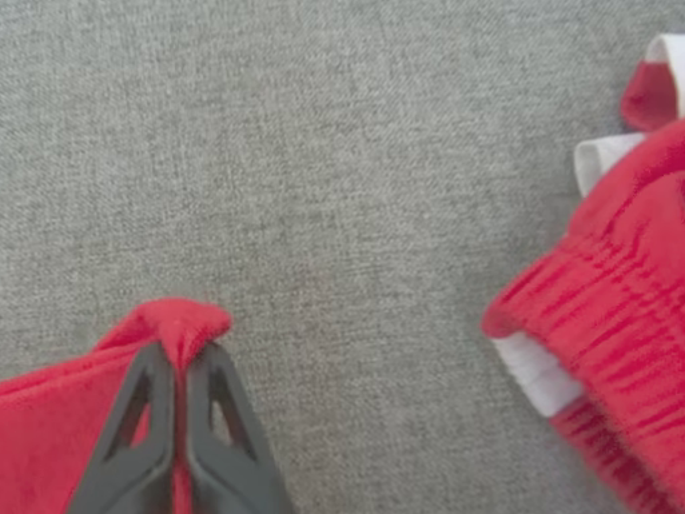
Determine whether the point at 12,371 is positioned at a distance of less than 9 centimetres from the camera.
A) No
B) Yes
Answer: A)
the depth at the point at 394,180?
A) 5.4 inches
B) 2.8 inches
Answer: A)
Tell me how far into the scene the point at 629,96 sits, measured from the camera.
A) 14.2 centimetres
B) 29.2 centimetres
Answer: A)
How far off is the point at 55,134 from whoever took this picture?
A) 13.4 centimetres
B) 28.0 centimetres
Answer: A)
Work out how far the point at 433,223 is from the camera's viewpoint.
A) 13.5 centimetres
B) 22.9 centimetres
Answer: A)
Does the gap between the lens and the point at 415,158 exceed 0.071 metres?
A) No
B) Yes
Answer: B)
